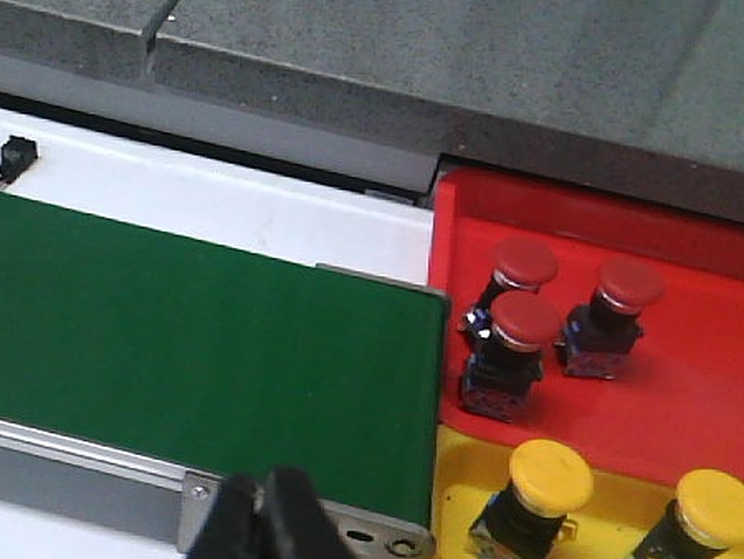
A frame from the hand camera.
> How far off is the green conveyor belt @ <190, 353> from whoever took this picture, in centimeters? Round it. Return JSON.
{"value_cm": 41}
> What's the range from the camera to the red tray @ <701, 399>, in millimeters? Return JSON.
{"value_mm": 515}
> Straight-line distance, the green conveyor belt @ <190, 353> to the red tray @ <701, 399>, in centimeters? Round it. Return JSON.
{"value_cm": 33}
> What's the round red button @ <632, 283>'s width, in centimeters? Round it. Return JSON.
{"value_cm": 3}
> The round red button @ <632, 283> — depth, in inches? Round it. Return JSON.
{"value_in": 18}
